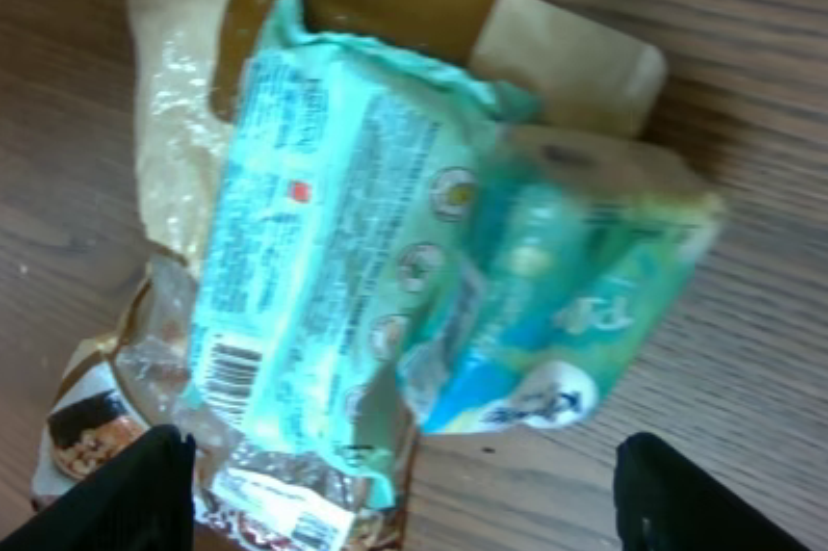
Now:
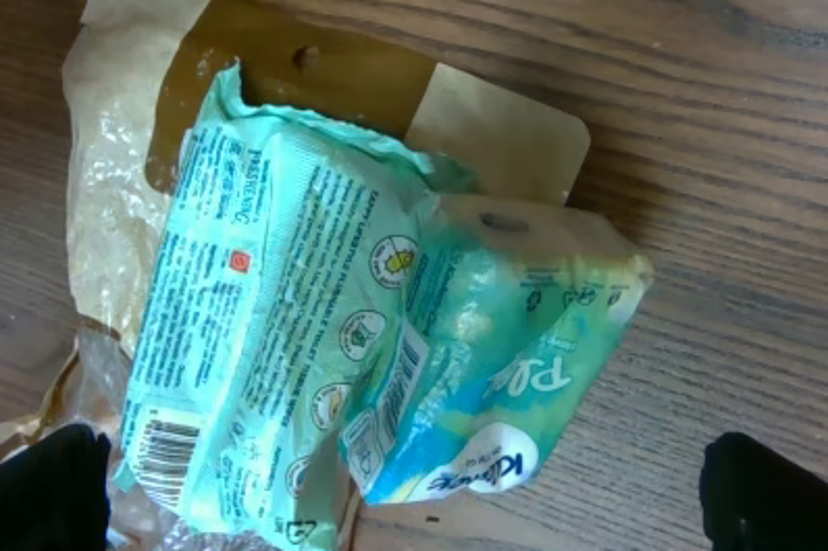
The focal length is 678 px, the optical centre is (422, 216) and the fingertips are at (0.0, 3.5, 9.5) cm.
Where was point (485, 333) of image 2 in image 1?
[546, 270]
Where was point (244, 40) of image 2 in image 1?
out of view
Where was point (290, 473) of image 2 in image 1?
[347, 399]
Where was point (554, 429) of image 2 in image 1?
[614, 369]
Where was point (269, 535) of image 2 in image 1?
[329, 457]
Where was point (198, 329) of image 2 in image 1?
[260, 258]
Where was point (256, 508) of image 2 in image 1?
[316, 431]
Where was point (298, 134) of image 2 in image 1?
[358, 62]
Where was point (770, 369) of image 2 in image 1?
out of view
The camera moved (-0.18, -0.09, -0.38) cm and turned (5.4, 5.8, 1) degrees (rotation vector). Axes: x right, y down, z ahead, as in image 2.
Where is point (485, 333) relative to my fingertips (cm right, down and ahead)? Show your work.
In image 1: (546, 270)
Lens distortion: small
Without the rotation = (546, 270) rotated by (-5.4, -5.8, -1) degrees = (479, 332)
Disparity in x = 479 - 485 = -6 px, too small to triangulate
Depth by eye ≈ 13.8 cm
Right of the camera = (x - centre x) × depth / focal length = (485 - 422) × 13.8 / 678 = 1.3 cm
Down from the camera = (y - centre y) × depth / focal length = (333 - 216) × 13.8 / 678 = 2.4 cm
From the fingertips = (right, down, depth) - fingertips = (1.3, 2.4, 13.8) - (0.0, 3.5, 9.5) = (1.3, -1.1, 4.3) cm
Between the fingers? no
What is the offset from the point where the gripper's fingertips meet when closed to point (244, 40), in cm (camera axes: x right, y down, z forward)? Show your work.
In image 1: out of view, so can't triangulate
Depth by eye ≈ 18.5 cm
Right of the camera = (x - centre x) × depth / focal length = (244 - 422) × 18.5 / 678 = -4.9 cm
Down from the camera = (y - centre y) × depth / focal length = (40 - 216) × 18.5 / 678 = -4.8 cm
From the fingertips = (right, down, depth) - fingertips = (-4.9, -4.8, 18.5) - (0.0, 3.5, 9.5) = (-4.9, -8.3, 9.0) cm
Between the fingers? no
